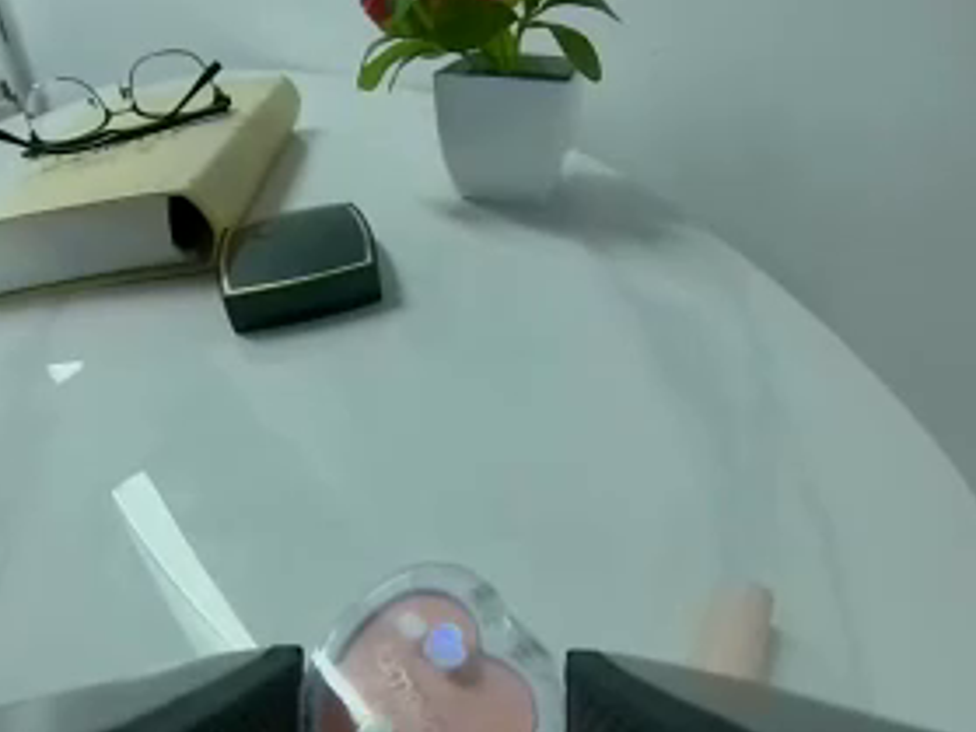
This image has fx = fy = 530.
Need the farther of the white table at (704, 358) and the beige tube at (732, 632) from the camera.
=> Of the white table at (704, 358) and the beige tube at (732, 632), the more remote from the camera is the white table.
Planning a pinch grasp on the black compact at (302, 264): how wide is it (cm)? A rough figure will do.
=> For the black compact at (302, 264), the width is 7cm.
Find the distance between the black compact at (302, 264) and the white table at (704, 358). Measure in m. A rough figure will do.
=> The direct distance between the black compact at (302, 264) and the white table at (704, 358) works out to 0.16m.
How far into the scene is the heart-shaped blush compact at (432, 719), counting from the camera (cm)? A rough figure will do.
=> The distance from the camera to the heart-shaped blush compact at (432, 719) is 10cm.
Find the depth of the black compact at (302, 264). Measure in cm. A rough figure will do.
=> Looking through the camera, the black compact at (302, 264) is about 21cm away.
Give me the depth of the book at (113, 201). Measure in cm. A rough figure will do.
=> The book at (113, 201) is at a depth of 22cm.
